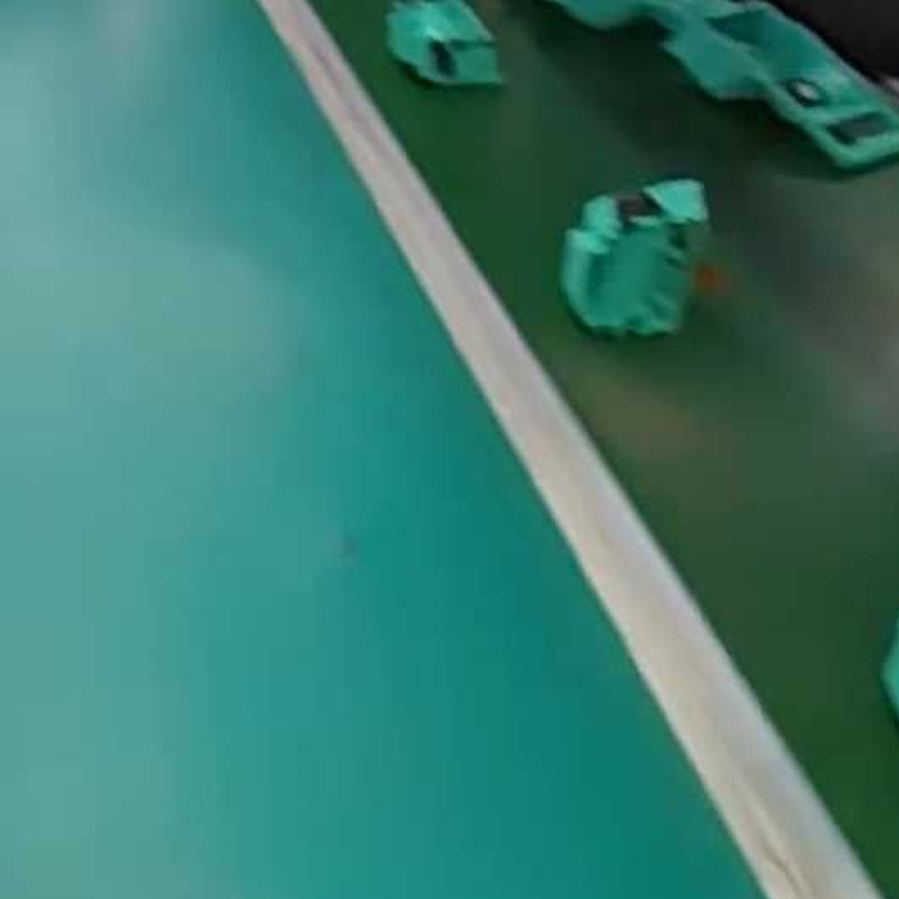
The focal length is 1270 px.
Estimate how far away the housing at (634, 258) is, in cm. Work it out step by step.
Opposite edges: (650, 184), (650, 337)
Real span ≈ 8.5 cm
Span in the image = 337 - 184 = 153 px
Distance from the camera = focal length · real span / span in the image = 1270 · 8.5 / 153 = 70.6 cm
